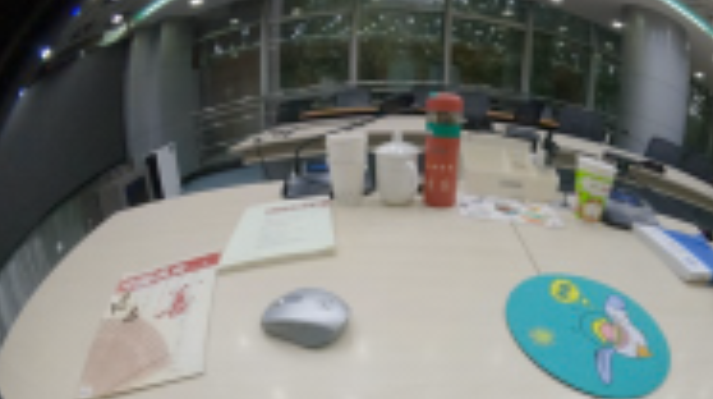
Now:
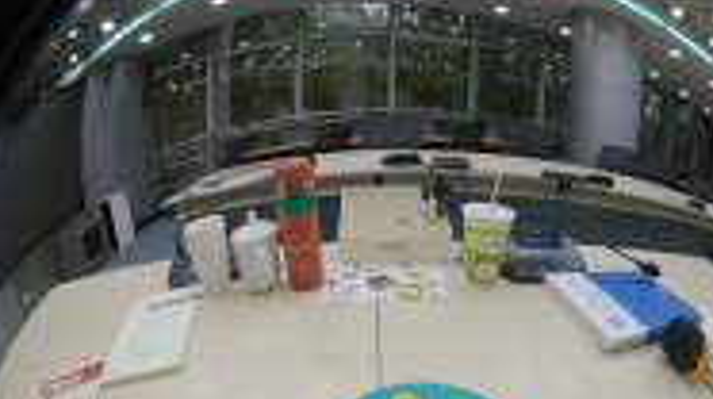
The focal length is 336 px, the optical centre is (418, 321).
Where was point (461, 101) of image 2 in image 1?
[514, 82]
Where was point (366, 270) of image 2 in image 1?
[489, 200]
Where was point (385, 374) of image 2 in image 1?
[540, 266]
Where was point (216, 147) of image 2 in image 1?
[267, 108]
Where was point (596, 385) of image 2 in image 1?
[685, 300]
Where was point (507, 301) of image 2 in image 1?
[609, 237]
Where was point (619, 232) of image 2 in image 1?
hidden
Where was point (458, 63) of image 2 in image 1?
[508, 45]
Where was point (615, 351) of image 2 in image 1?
[692, 282]
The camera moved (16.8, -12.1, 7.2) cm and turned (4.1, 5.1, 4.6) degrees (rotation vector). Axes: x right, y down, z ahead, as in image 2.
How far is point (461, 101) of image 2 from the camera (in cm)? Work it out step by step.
Same point in image 1: (514, 82)
Lens distortion: too large to triangulate
Estimated depth ≈ 453.6 cm
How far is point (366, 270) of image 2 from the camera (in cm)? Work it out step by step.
Same point in image 1: (489, 200)
Lens distortion: too large to triangulate
Estimated depth ≈ 63.2 cm
